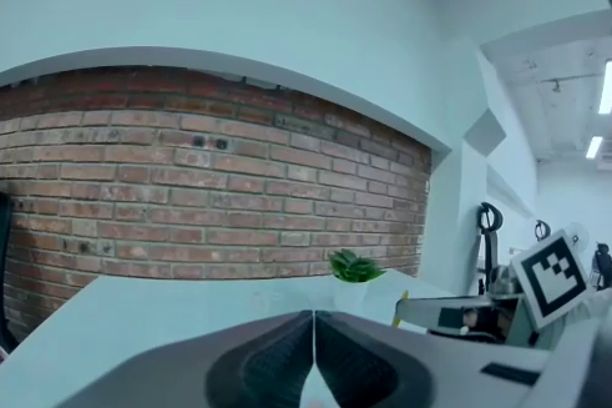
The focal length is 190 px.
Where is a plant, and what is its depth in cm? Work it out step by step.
Location: (348, 267)
Edge pixels: (331, 259), (376, 277)
Size in the image = √((376 − 331)² + (277 − 259)²) = 48 px
Actual size ≈ 13.0 cm
Depth = focal length × actual size ÷ size in the image = 190 × 13.0 ÷ 48 = 51.5 cm
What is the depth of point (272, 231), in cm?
63.2
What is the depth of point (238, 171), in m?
0.565
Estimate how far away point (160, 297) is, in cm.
39.8
